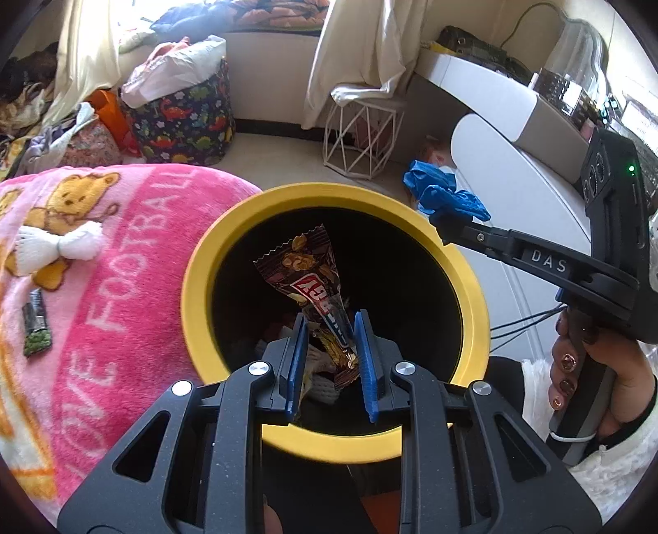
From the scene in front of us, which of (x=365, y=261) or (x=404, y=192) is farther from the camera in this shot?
(x=404, y=192)

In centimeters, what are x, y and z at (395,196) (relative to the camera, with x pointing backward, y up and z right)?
(-120.1, 32.6, 33.4)

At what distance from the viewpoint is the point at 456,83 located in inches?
23.70

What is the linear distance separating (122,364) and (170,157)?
45.80 inches

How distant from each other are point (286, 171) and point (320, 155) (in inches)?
10.37

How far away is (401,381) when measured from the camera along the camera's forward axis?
0.235 feet

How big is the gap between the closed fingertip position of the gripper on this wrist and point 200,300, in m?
0.100

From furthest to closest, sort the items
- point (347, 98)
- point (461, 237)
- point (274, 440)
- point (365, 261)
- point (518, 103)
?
point (347, 98) > point (518, 103) > point (365, 261) > point (461, 237) > point (274, 440)

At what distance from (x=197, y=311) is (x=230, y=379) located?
10.8 centimetres

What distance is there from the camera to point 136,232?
0.219 metres

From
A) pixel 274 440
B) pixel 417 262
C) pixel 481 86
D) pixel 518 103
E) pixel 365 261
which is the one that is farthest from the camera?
pixel 481 86

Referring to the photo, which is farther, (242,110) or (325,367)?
(242,110)

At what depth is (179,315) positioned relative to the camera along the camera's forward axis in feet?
0.627

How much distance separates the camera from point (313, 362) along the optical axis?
336mm

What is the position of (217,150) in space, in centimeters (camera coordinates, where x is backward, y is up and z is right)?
(-107.0, 54.6, -54.4)

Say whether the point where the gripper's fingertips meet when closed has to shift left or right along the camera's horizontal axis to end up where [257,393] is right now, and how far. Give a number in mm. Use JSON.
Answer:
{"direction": "left", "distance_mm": 22}

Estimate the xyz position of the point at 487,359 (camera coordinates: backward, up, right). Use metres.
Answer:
(-0.174, -0.083, 0.135)

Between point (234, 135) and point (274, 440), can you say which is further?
point (234, 135)

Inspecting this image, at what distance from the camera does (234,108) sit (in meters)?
1.179

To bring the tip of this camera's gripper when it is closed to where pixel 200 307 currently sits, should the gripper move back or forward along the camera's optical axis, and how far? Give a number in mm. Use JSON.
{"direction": "forward", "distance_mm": 33}

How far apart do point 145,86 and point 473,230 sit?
3.786ft

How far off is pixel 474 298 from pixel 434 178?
0.431 ft

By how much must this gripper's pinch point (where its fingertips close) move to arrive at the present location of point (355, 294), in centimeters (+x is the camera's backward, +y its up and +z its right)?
(-24.3, -1.4, 4.0)

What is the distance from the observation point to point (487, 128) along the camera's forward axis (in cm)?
48.8

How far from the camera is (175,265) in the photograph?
212mm

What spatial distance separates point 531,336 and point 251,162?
1292 mm

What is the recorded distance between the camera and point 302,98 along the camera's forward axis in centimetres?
117.4
